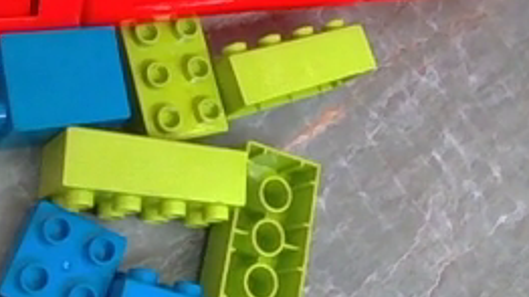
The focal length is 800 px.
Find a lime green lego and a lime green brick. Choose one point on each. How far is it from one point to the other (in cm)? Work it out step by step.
Lime green lego: pixel (259, 251), depth ≈ 27.8 cm
Lime green brick: pixel (281, 69), depth ≈ 29.4 cm
Gap in the image plane ≈ 6.4 cm
Depth gap = 29.4 − 27.8 = 1.6 cm
Distance = √(gap in the image plane² + depth gap²) = √(6.4² + 1.6²) = 6.6 cm
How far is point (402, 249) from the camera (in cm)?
33.4
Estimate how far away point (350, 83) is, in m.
0.347
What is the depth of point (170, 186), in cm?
25.8
